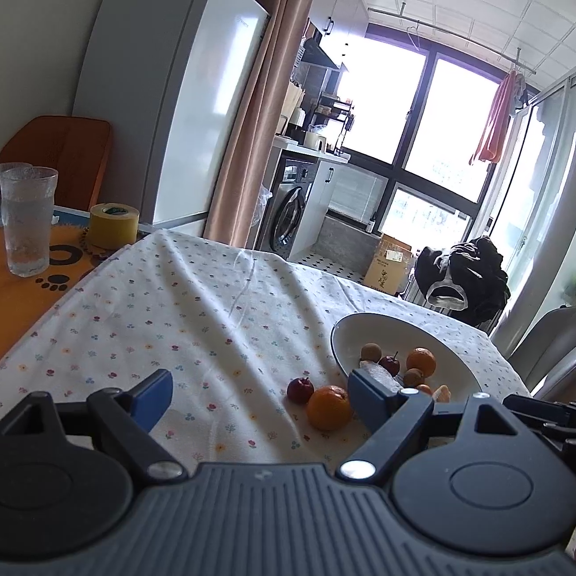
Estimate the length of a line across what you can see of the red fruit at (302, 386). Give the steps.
Physical span ≈ 2.6 cm
Edges: (292, 401), (308, 378)
Apparent span = √((308 − 292)² + (401 − 378)²) = 28 px
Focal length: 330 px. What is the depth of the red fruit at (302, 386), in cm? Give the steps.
Distance from the camera = focal length × physical span ÷ apparent span = 330 × 2.6 ÷ 28 = 30.6 cm
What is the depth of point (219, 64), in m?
0.859
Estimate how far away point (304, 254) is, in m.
2.732
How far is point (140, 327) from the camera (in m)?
0.320
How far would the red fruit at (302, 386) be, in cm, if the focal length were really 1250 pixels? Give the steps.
Distance from the camera = focal length × physical span ÷ apparent span = 1250 × 2.6 ÷ 28 = 116.1 cm
